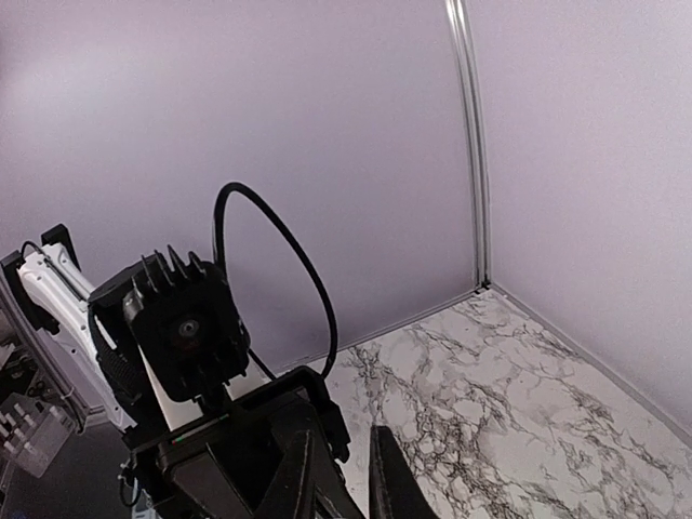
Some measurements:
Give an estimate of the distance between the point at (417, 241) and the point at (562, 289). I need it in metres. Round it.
0.33
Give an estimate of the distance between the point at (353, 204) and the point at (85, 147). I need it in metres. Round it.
0.51
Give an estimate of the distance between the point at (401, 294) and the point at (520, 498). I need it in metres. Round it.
0.52
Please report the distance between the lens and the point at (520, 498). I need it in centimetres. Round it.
39
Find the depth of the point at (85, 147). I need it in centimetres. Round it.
52
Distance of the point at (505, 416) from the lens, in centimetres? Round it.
52
